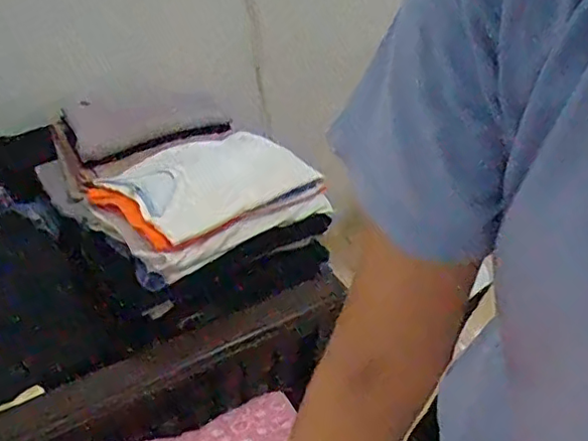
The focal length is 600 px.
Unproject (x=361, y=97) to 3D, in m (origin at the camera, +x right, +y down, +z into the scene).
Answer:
(0.040, -0.072, 0.354)

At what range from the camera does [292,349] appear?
0.940m

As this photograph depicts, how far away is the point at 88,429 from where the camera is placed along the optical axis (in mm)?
799

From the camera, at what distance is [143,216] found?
31.93 inches

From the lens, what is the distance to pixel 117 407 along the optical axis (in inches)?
32.19

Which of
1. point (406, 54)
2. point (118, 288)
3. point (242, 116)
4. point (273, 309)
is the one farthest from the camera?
point (242, 116)

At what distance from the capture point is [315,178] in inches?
36.77

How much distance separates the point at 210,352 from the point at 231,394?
7.5 centimetres

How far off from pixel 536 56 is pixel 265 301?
646 millimetres

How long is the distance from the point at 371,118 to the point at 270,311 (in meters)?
0.614

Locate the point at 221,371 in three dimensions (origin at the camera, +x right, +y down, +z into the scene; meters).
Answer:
(-0.108, 0.222, 0.889)

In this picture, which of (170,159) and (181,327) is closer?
(181,327)

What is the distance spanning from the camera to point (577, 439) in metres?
0.389

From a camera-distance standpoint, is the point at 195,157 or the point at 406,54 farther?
the point at 195,157

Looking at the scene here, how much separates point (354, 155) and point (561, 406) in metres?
0.216

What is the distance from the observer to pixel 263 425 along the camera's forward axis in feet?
2.611

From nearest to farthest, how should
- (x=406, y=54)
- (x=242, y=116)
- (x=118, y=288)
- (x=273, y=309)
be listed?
(x=406, y=54), (x=118, y=288), (x=273, y=309), (x=242, y=116)

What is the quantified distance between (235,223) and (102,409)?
0.307m

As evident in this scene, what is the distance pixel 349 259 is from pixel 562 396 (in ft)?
2.008

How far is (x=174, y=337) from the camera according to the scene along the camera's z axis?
856mm

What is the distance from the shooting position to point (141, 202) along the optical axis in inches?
32.80

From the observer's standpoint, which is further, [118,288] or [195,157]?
[195,157]

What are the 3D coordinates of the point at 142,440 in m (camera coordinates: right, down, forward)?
(-0.210, 0.304, 0.835)
